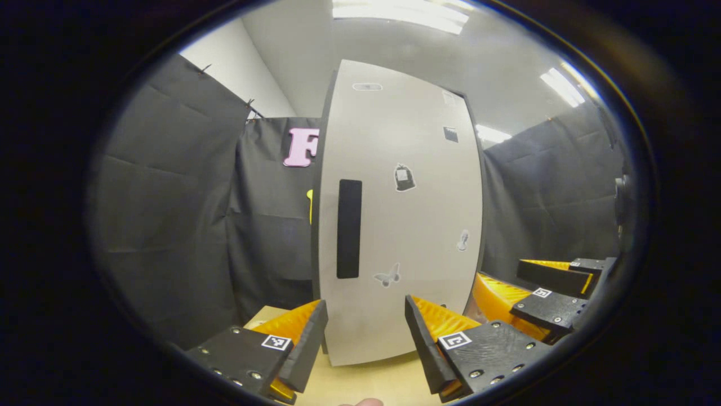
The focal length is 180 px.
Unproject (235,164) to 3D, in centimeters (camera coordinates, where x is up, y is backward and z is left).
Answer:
(31.1, -94.9, 81.8)

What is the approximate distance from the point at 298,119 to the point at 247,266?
3.991 feet

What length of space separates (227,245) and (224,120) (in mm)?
902

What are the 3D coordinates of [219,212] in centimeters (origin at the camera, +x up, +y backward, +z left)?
(-4.0, -80.7, 80.8)

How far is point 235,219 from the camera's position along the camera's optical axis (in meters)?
0.884

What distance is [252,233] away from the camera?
0.897m

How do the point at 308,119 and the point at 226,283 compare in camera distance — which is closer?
the point at 226,283

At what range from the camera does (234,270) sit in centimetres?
83.3

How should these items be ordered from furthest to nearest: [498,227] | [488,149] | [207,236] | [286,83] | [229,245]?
[286,83] → [488,149] → [498,227] → [229,245] → [207,236]

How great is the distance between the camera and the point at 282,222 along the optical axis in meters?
0.961

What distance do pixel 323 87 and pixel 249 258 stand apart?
266.2cm

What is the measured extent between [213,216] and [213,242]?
0.168 metres

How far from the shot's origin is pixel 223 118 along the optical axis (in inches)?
30.62

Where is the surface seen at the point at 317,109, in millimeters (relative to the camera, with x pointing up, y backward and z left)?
(1953, -2689, 749)

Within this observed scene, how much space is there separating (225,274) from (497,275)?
1755 millimetres

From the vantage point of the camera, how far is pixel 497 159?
4.104 feet

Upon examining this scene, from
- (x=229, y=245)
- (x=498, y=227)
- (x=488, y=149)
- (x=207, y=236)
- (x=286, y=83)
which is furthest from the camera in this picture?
(x=286, y=83)

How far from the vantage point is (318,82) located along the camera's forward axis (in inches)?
77.09

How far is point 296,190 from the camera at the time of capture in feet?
3.423

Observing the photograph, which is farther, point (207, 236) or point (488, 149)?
point (488, 149)

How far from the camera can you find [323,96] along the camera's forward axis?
233.0 centimetres

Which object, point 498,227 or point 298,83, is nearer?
point 498,227

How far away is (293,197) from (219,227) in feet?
1.651
